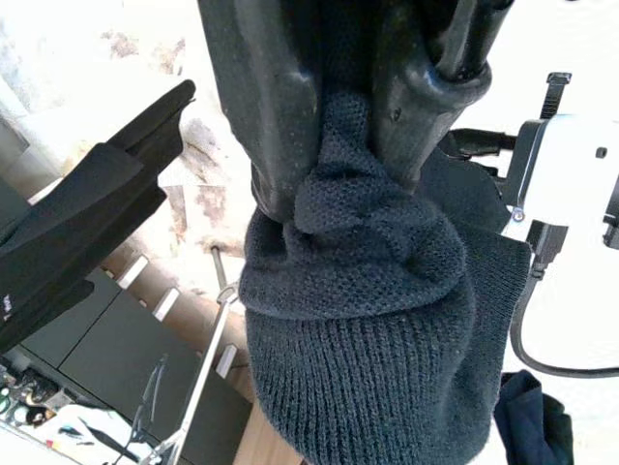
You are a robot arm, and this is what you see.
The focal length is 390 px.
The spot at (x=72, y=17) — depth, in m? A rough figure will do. about 0.92 metres
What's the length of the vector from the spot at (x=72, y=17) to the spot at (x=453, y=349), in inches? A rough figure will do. about 45 inches
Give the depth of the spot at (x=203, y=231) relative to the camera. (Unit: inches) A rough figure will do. about 44 inches
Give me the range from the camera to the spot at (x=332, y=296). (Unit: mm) about 63 millimetres
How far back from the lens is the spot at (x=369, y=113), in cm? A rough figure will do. about 6 centimetres
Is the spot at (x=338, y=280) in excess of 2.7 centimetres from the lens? yes
